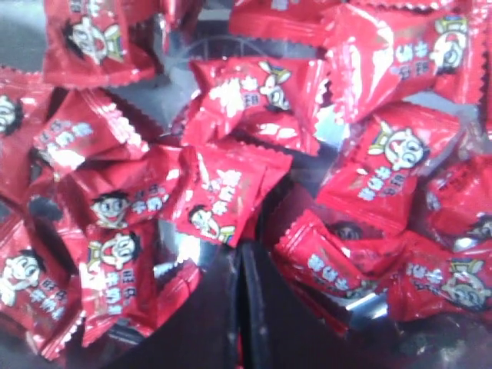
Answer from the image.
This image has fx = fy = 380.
Seen from the gripper's frame, the fingertips reach the red candy at (x=388, y=54) by moving 3.7 cm to the right, 6.5 cm up and 0.2 cm back.
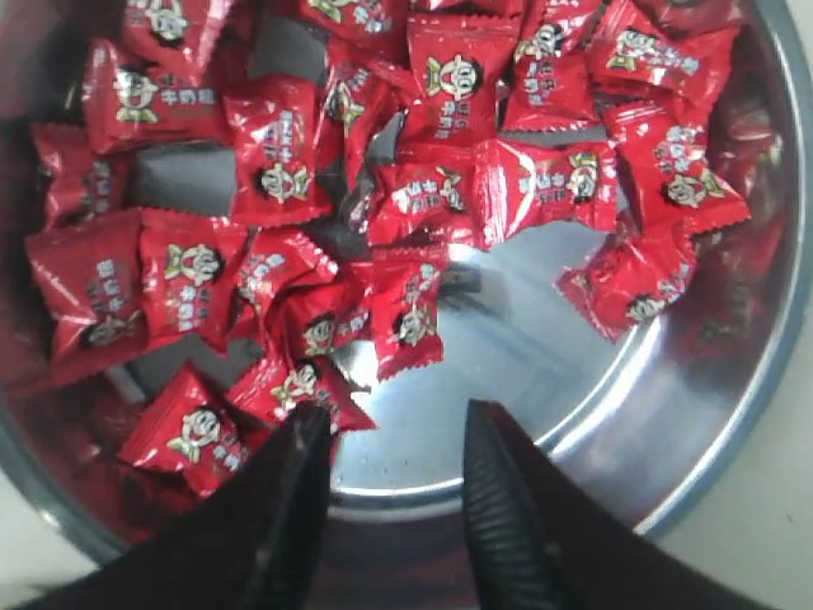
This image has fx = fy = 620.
Seen from the gripper's frame, the fingertips reach the red candy at (x=89, y=183) by moving 8.3 cm to the left, 3.6 cm up and 6.8 cm forward.
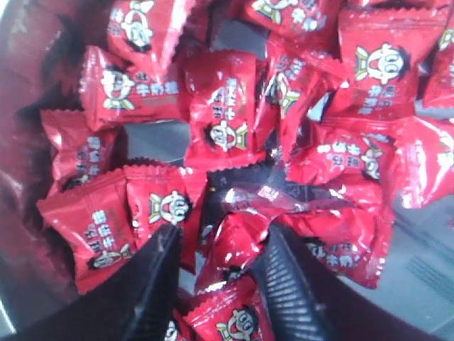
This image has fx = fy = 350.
Seen from the gripper's frame, the fingertips reach the red candy at (x=221, y=76) by moving 0.1 cm to the left, 5.6 cm up and 1.9 cm forward.
